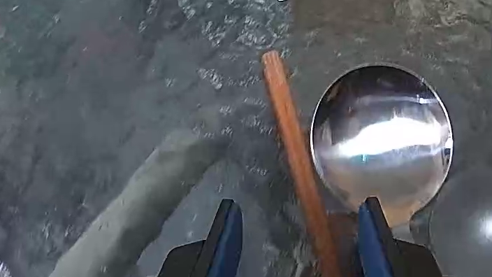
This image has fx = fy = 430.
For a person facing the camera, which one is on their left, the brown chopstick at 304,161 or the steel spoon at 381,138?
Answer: the steel spoon
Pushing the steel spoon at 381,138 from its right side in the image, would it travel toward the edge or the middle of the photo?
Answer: the middle
